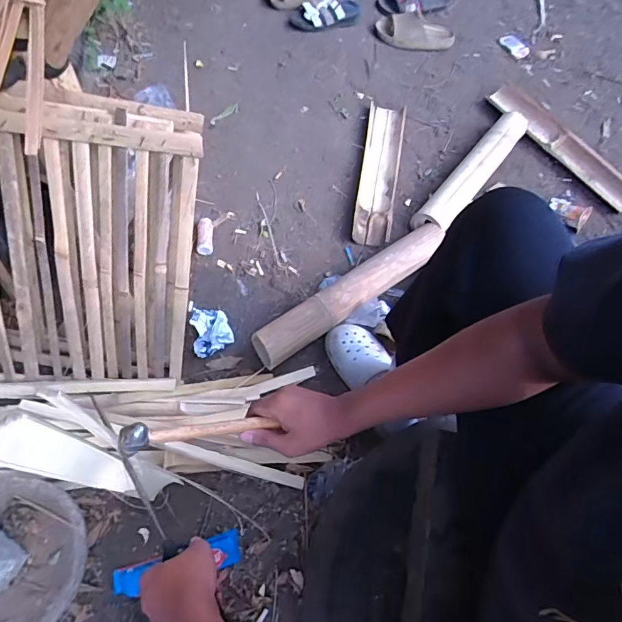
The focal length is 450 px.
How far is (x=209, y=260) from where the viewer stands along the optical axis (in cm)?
105.8

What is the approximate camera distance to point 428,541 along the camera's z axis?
1.898 ft

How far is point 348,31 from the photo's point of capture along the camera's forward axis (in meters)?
1.425

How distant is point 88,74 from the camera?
124.4 cm

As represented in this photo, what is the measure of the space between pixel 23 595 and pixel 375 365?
69.5cm

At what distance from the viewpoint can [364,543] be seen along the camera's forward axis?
2.154 ft

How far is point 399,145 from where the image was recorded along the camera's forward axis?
4.194 ft

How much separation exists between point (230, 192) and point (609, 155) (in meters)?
1.112

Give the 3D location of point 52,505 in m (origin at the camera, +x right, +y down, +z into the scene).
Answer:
(-0.436, 0.328, 0.760)

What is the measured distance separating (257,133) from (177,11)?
0.516 meters

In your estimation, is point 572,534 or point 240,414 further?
point 240,414

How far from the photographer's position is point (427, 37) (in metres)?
1.467

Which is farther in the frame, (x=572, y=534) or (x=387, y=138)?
(x=387, y=138)

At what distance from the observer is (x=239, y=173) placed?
3.846 ft

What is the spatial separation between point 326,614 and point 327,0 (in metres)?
1.557

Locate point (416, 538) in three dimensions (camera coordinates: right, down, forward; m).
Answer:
(0.141, 0.305, 0.603)

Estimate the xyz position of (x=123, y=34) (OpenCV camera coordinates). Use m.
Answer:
(-0.551, -0.815, 1.326)

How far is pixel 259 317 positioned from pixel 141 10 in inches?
42.72

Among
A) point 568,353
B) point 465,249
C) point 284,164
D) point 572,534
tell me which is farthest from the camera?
point 284,164

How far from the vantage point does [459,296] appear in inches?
24.65

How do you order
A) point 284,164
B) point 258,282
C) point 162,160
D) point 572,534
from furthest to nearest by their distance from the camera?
point 284,164
point 258,282
point 162,160
point 572,534

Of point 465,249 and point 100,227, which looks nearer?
point 465,249

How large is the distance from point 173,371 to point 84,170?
1.263ft
